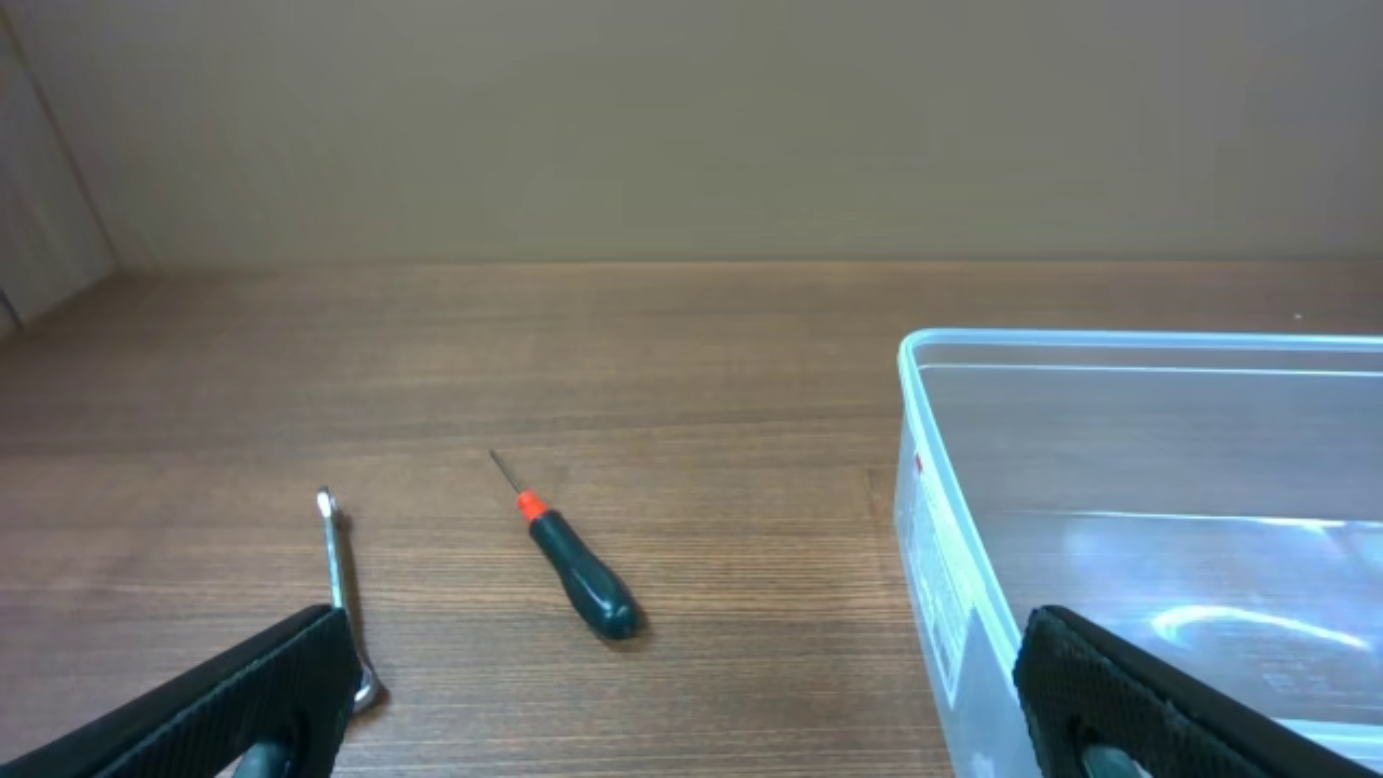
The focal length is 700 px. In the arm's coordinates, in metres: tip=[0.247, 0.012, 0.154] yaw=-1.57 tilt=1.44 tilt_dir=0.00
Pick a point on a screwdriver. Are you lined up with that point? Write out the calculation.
Screwdriver: at (597, 593)
Where the gripper would land if lowered straight down: below the picture
Offset right in the picture ≈ -0.042 m
Offset up in the picture ≈ 0.139 m
Picture right, in the arm's axes = (cos(yaw), sin(yaw)) = (cos(-1.57), sin(-1.57)) = (0.001, -1.000)
Picture up, in the arm's axes = (-sin(yaw), cos(yaw)) = (1.000, 0.001)
Move = offset right × picture right + offset up × picture up = -0.042 × (0.001, -1.000) + 0.139 × (1.000, 0.001) = (0.139, 0.042) m
Goal = tip + move = (0.247, 0.012) + (0.139, 0.042) = (0.386, 0.054) m
Distance to move = √(0.139² + 0.042²) = 0.145 m
Lined up (within 0.02 m)? 0.145 ≥ 0.02, so no
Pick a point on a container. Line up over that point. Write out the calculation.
Container: at (1139, 467)
Where the gripper would land if lowered straight down: below the picture
Offset right in the picture ≈ 0.210 m
Offset up in the picture ≈ 0.196 m
Picture right, in the arm's axes = (cos(yaw), sin(yaw)) = (cos(-1.57), sin(-1.57)) = (0.001, -1.000)
Picture up, in the arm's axes = (-sin(yaw), cos(yaw)) = (1.000, 0.001)
Move = offset right × picture right + offset up × picture up = 0.210 × (0.001, -1.000) + 0.196 × (1.000, 0.001) = (0.196, -0.210) m
Goal = tip + move = (0.247, 0.012) + (0.196, -0.210) = (0.443, -0.198) m
Distance to move = √(0.196² + (-0.210)²) = 0.287 m
Lined up already (within 0.02 m)? 0.287 ≥ 0.02, so no
